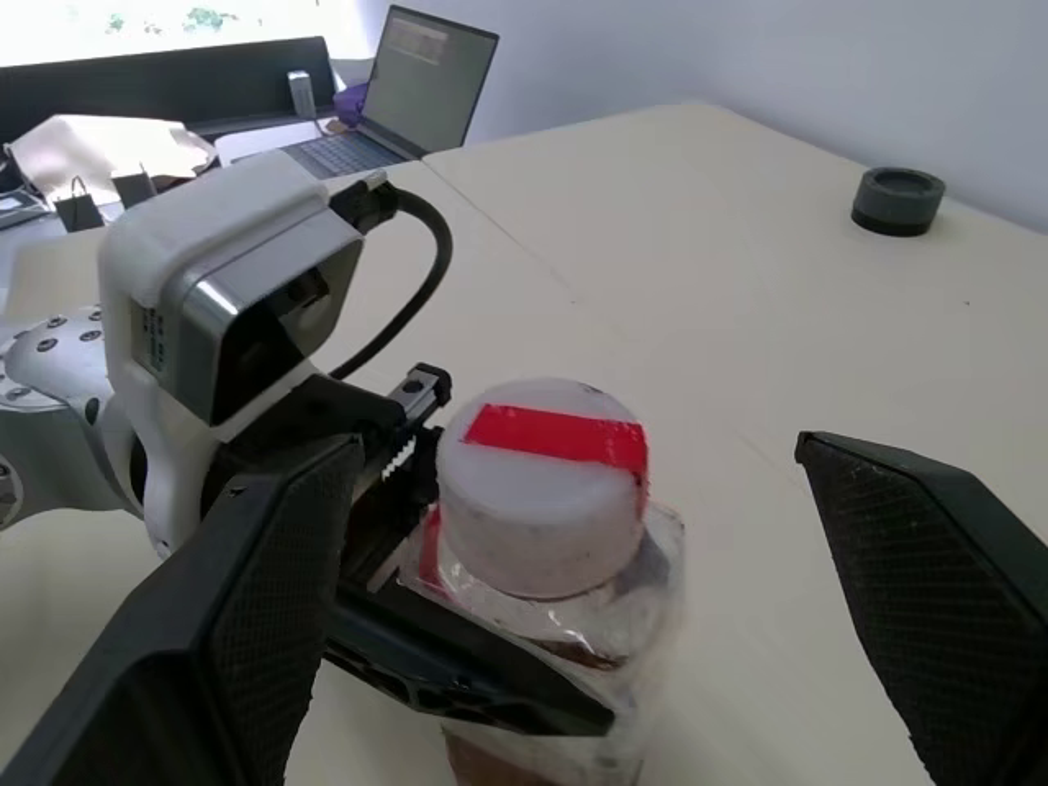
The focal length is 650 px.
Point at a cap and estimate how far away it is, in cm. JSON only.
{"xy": [544, 457], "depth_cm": 10.8}
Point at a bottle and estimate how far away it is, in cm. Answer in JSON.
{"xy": [544, 541], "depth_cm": 10.3}
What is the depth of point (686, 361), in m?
0.415
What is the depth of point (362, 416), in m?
0.167
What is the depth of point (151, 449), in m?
0.155
